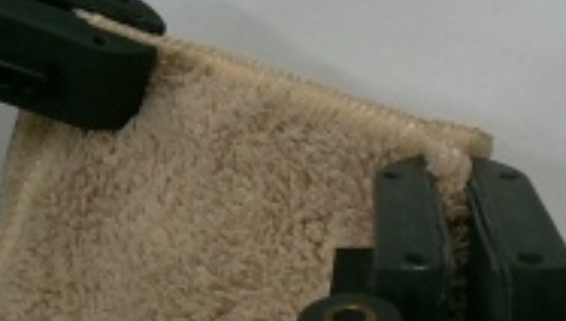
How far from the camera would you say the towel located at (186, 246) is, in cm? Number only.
13.4
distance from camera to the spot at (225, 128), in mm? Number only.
135
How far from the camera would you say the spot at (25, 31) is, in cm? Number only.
14.2
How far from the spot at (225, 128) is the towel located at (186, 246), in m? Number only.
0.025
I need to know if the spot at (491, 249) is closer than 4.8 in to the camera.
yes
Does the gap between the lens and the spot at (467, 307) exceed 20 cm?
no
